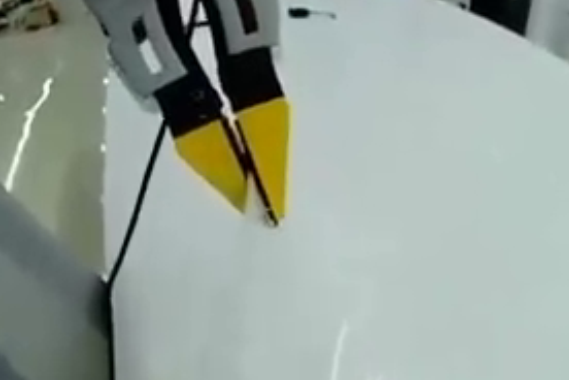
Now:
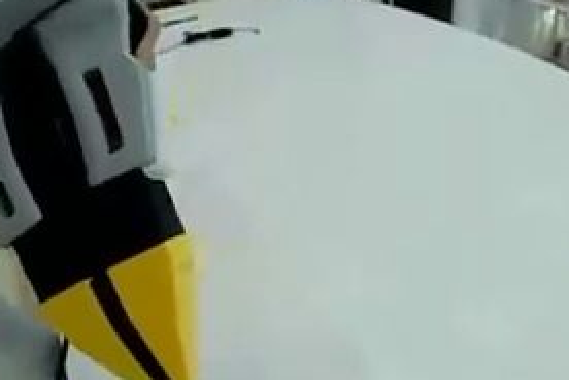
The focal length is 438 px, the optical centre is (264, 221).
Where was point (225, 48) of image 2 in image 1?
[301, 27]
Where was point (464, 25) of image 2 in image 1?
[537, 41]
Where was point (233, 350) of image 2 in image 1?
[276, 322]
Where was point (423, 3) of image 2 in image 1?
[499, 12]
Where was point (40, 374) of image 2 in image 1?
[78, 319]
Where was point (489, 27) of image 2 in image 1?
[561, 47]
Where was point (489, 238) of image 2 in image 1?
[537, 254]
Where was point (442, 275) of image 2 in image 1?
[487, 283]
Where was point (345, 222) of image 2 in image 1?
[401, 215]
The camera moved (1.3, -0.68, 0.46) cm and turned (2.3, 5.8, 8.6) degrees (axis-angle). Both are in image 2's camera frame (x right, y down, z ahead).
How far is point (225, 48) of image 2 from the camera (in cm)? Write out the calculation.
In image 1: (301, 27)
Lens distortion: too large to triangulate
Depth ≈ 102.6 cm
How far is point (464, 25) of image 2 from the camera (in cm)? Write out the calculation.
In image 1: (537, 41)
Lens distortion: too large to triangulate
Depth ≈ 231.8 cm
